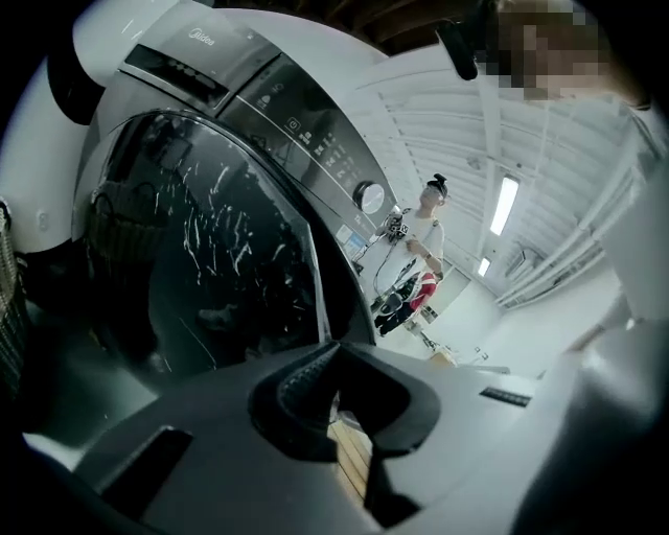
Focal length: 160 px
pixel (291,136) or pixel (455,181) nearer camera:
pixel (291,136)
camera-to-pixel (374,273) distance:
1.12 m
farther from camera (pixel (478,334) vs pixel (469,200)):
pixel (478,334)
pixel (448,219) observed depth:
3.21 m
pixel (439,215) depth (from camera):
3.41 m
